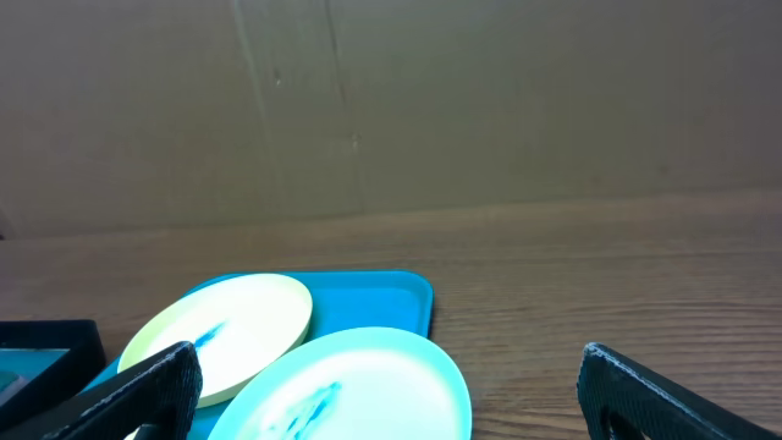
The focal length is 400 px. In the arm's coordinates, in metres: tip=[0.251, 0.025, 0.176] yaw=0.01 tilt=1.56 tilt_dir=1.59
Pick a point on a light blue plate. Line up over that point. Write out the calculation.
Light blue plate: pixel (354, 391)
Spot straight below the gripper: below the image
Offset right in the image ≈ -0.054 m
Offset up in the image ≈ 0.151 m
Image right, in the arm's axes = (cos(yaw), sin(yaw)) = (cos(0.01), sin(0.01)) = (1.000, 0.010)
Image up, in the arm's axes = (-sin(yaw), cos(yaw)) = (-0.010, 1.000)
Move = offset right × image right + offset up × image up = -0.054 × (1.000, 0.010) + 0.151 × (-0.010, 1.000) = (-0.056, 0.150) m
Target = tip + move = (0.251, 0.025) + (-0.056, 0.150) = (0.195, 0.175) m
Distance to move = √((-0.056)² + 0.150²) = 0.160 m
Lined up already (within 0.02 m)? 0.160 ≥ 0.02, so no
